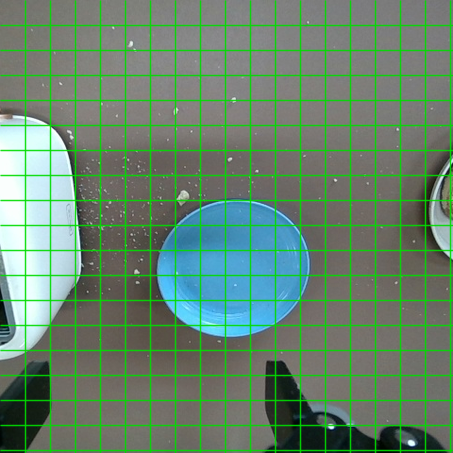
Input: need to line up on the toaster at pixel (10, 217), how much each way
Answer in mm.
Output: 134 mm left / 60 mm up.
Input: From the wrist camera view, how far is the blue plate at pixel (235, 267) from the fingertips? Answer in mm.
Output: About 337 mm.
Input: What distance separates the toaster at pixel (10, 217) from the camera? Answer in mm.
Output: About 306 mm.
